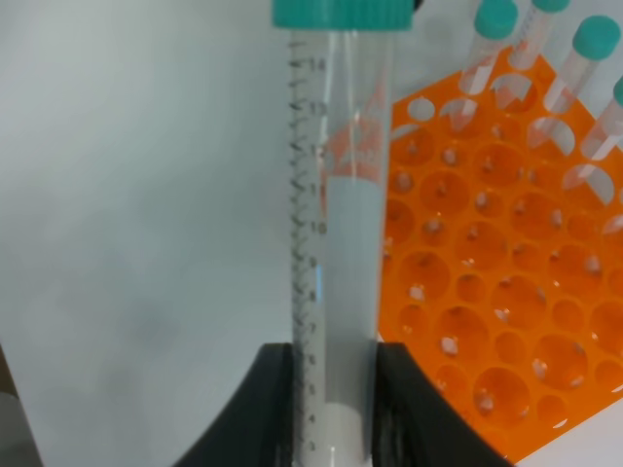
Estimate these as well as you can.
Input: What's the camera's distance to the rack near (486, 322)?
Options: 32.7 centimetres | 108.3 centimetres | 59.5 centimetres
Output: 32.7 centimetres
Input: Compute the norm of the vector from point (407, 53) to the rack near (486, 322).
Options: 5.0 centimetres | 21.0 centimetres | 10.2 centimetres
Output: 21.0 centimetres
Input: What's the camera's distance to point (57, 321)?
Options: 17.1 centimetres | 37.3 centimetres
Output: 37.3 centimetres
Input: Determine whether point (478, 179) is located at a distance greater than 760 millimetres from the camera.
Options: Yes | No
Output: No
